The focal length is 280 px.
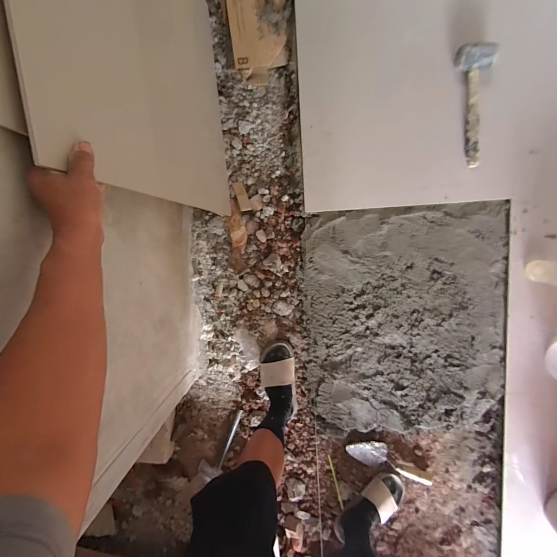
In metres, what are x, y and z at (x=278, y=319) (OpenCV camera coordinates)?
(0.001, 0.133, 0.901)

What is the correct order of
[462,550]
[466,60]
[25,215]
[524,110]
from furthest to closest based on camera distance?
[462,550]
[524,110]
[466,60]
[25,215]

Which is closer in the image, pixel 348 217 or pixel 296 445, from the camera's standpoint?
pixel 348 217

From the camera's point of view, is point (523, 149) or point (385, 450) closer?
point (523, 149)

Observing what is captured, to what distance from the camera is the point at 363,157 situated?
2.696 ft

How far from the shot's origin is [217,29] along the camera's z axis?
81.9 cm

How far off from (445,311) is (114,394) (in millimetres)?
879

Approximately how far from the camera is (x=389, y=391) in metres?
0.882

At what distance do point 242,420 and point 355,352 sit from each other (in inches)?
17.76

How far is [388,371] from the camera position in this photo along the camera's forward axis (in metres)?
0.879

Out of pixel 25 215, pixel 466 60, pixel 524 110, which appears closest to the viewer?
pixel 25 215

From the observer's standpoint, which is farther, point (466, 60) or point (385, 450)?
point (385, 450)

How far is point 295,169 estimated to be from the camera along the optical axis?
842 millimetres

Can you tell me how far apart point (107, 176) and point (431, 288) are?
1.023 metres

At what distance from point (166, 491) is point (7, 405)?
108.2cm

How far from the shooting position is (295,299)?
893mm

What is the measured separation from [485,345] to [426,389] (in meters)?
0.225

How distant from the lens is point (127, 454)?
461mm

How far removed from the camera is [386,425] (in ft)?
2.948

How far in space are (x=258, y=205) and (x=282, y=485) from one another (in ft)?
3.093

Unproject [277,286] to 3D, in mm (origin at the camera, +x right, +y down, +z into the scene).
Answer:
(-4, 27, 892)

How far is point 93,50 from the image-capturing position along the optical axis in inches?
29.25

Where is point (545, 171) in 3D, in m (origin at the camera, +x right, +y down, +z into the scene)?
(0.750, -0.300, 0.783)
